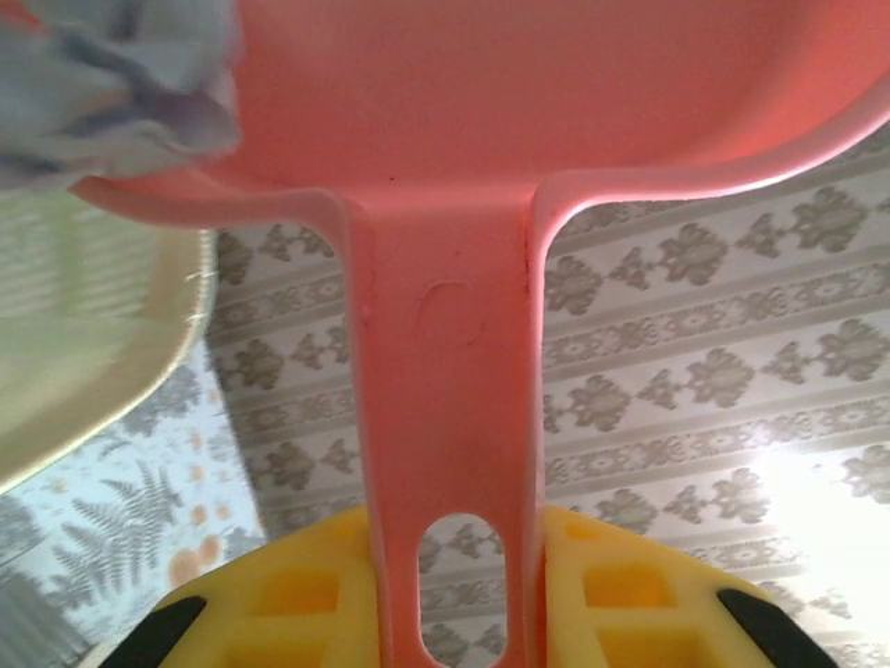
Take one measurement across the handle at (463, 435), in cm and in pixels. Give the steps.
Real size ≈ 2.3 cm
Edge pixels: (362, 435), (540, 435)
Apparent size = 540 - 362 = 178 px
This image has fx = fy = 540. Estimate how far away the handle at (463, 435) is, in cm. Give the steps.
Distance from the camera = focal length · real size / apparent size = 540 · 2.3 / 178 = 7.0 cm
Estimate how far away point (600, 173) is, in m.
0.07
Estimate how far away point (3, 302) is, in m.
0.19
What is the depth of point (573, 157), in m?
0.10
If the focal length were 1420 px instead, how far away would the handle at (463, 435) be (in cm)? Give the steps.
Distance from the camera = focal length · real size / apparent size = 1420 · 2.3 / 178 = 18.3 cm
